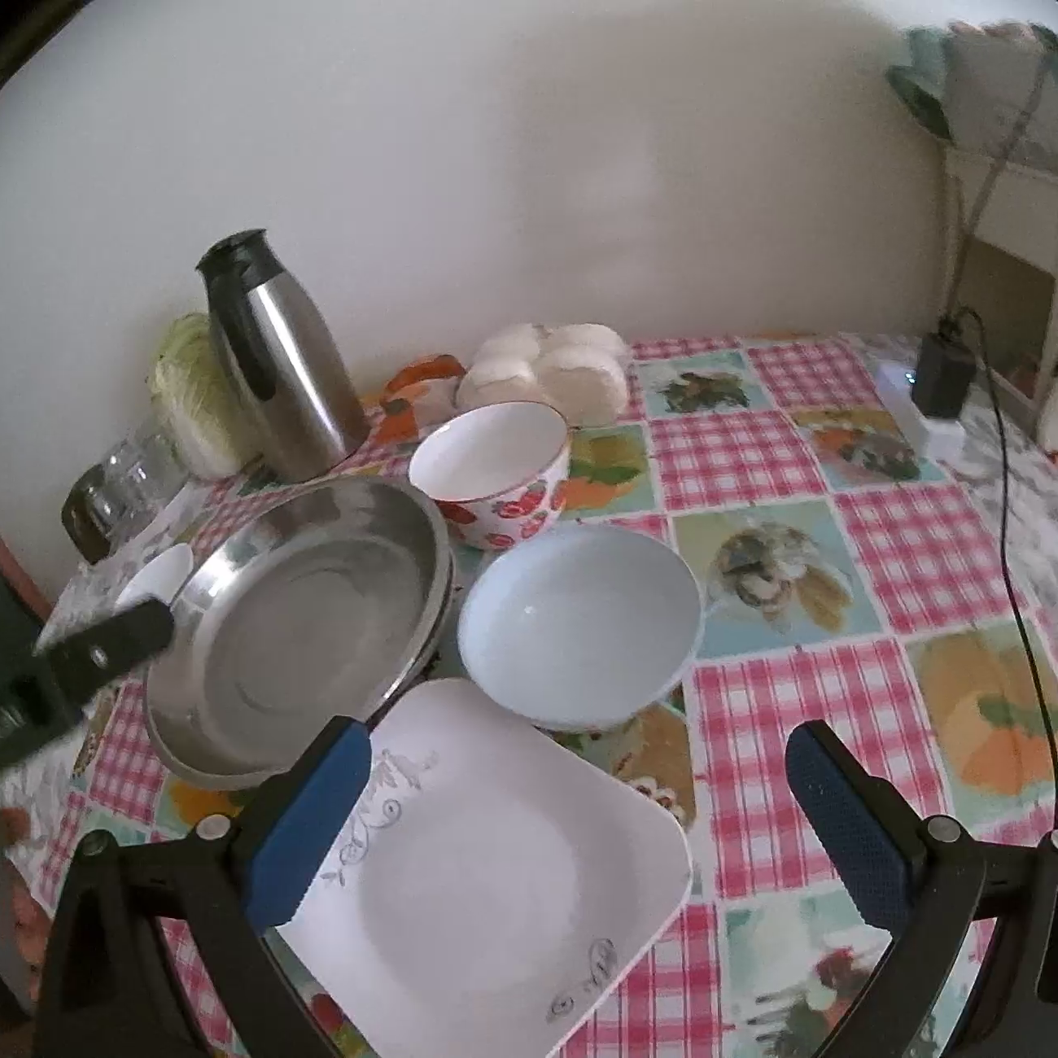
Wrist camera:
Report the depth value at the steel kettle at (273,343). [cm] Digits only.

37.4

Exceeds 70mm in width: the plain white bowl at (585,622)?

yes

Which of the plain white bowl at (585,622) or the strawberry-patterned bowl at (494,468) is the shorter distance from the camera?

plain white bowl

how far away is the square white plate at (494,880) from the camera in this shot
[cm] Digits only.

19.5

